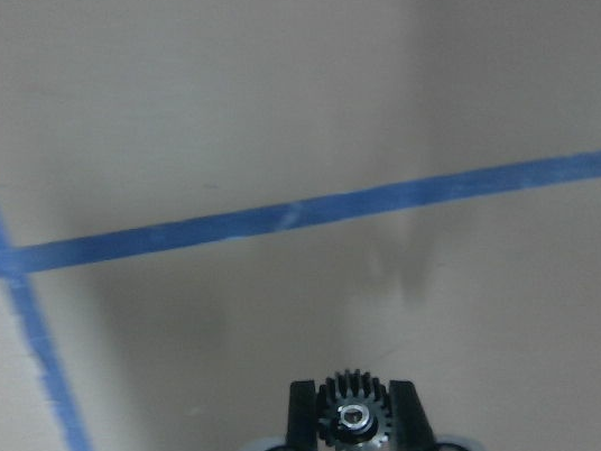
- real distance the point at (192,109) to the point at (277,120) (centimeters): 2.9
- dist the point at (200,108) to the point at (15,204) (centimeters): 7.4
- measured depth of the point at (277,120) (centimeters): 17.9
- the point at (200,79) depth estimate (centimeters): 17.4
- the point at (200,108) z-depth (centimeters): 17.6
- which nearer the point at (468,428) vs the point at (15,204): point at (15,204)
